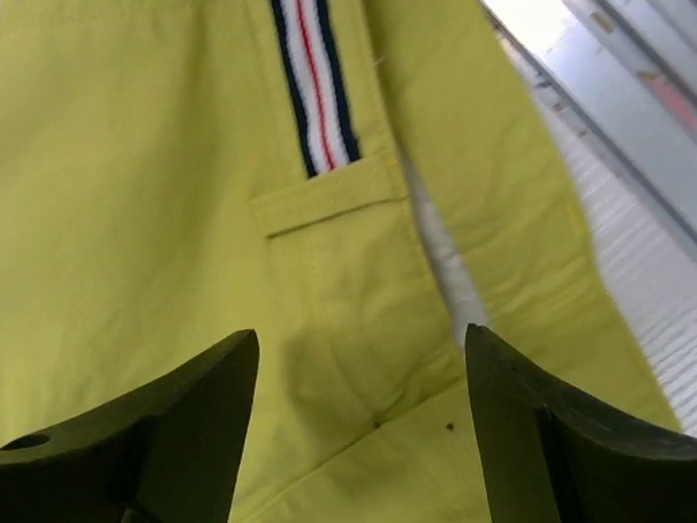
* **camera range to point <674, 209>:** 0.168 meters.
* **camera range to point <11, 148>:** 0.202 meters.
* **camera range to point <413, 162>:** 0.188 meters.
